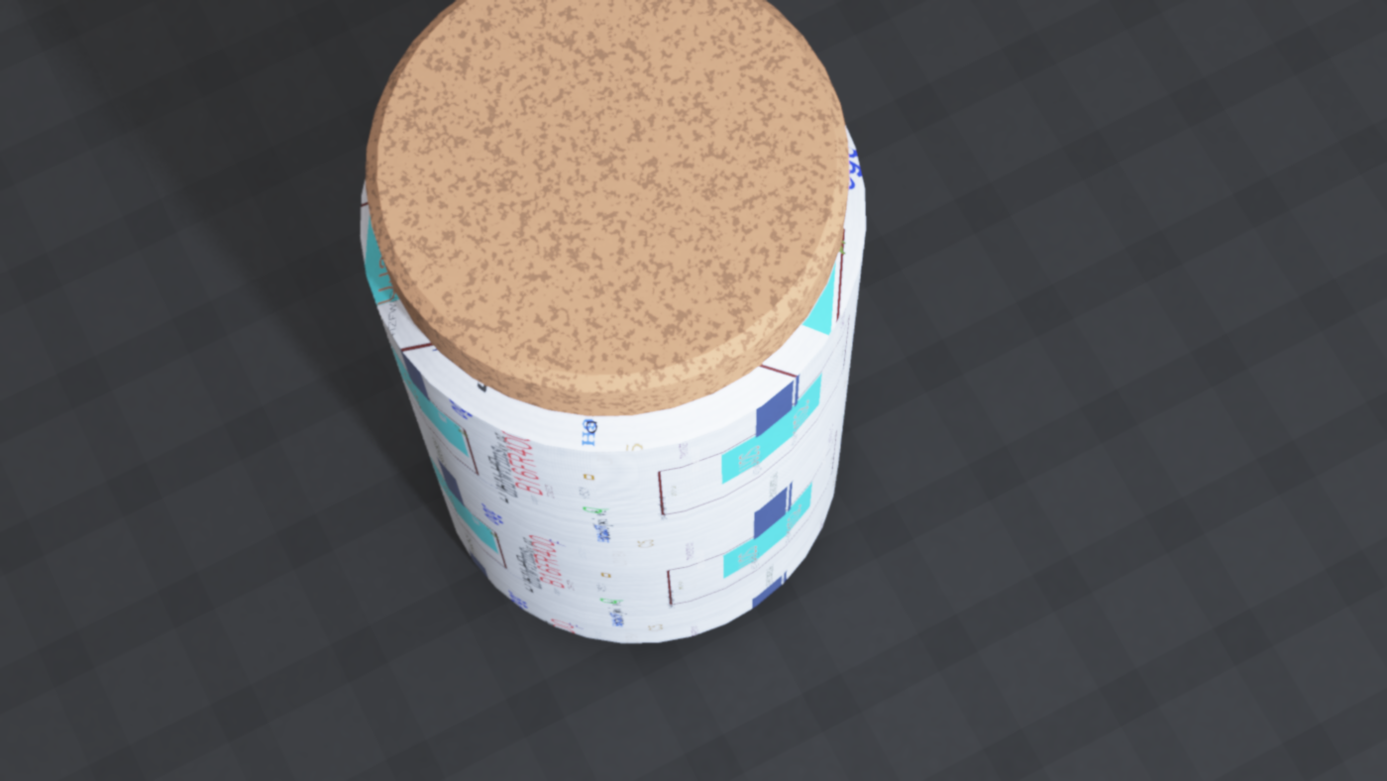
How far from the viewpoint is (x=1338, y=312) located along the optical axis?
54.5 centimetres

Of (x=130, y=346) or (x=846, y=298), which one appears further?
(x=130, y=346)

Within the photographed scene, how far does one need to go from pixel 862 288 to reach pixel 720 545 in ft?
0.33

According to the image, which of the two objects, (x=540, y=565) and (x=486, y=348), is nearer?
(x=486, y=348)

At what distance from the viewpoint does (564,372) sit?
38.8cm

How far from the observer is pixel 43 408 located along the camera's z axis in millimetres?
542

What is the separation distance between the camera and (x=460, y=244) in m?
0.40

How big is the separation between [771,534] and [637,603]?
0.095 ft

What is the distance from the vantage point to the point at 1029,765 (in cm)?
51.4

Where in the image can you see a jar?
(620, 297)

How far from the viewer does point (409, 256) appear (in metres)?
0.40

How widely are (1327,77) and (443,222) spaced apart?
24.2cm

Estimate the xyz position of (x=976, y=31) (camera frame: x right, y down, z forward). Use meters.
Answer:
(0.060, -0.077, 0.567)

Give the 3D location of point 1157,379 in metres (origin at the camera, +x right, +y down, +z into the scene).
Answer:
(0.094, -0.002, 0.540)

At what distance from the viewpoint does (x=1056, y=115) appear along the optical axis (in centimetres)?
56.0

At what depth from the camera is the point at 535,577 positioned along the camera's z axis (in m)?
0.49

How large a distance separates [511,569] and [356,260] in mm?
92

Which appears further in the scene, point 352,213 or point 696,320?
point 352,213
